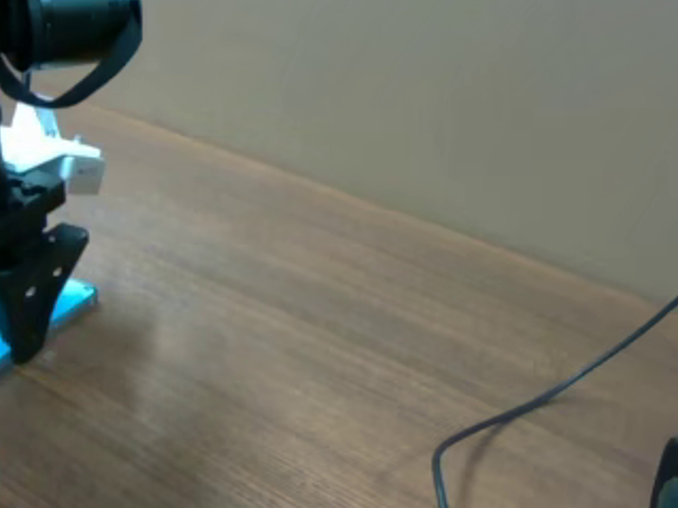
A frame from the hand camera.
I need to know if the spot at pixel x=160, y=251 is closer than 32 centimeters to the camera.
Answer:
no
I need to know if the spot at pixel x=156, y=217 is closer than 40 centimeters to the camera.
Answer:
no
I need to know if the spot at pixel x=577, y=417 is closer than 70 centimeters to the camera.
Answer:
yes
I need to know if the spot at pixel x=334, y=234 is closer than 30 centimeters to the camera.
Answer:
no
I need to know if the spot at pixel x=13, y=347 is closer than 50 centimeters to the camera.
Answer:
yes
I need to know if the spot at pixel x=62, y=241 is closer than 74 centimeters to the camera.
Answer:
yes
